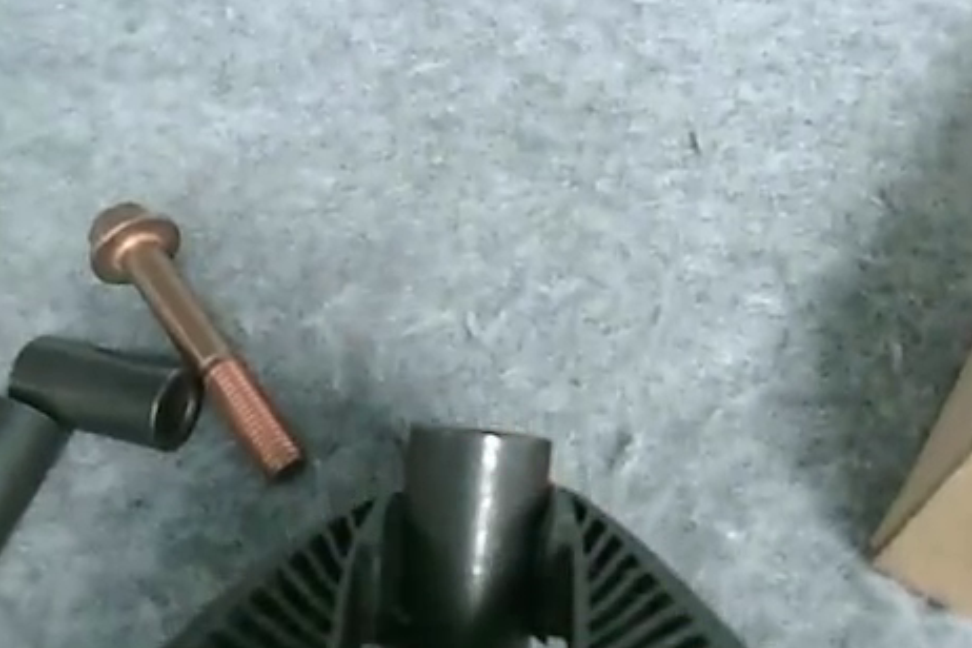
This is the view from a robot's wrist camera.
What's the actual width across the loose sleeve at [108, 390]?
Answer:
1.7 centimetres.
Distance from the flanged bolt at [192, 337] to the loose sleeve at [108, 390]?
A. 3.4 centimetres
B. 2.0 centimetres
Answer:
B. 2.0 centimetres
